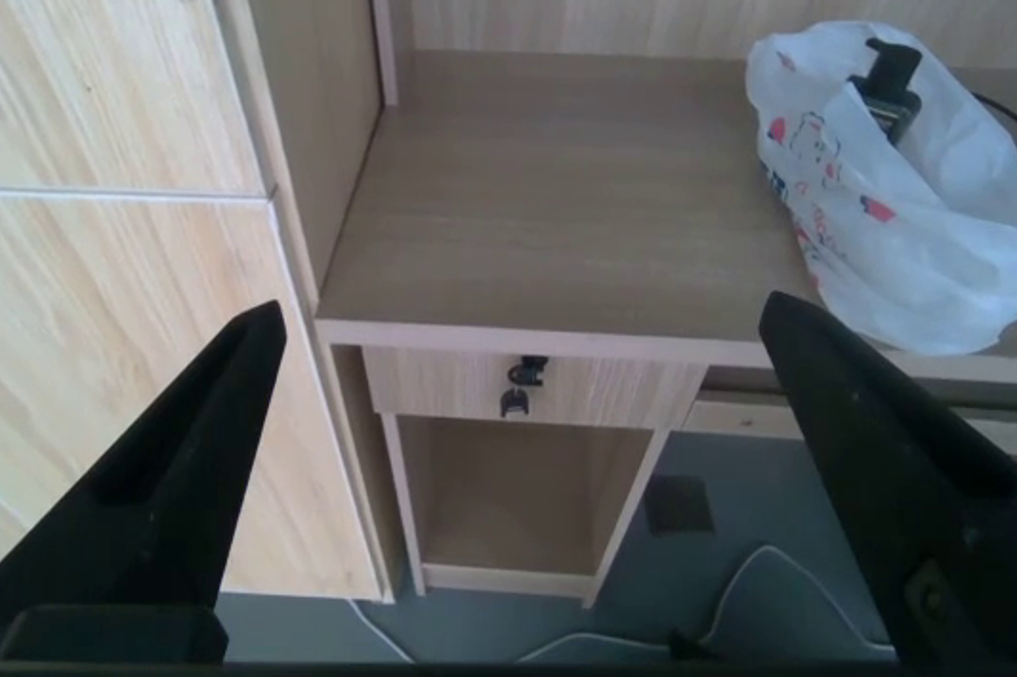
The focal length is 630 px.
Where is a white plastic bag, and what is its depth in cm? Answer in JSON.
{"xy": [920, 201], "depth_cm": 41.8}
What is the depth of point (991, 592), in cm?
7.2
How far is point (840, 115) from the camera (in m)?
0.452
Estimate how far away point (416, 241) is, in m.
0.538
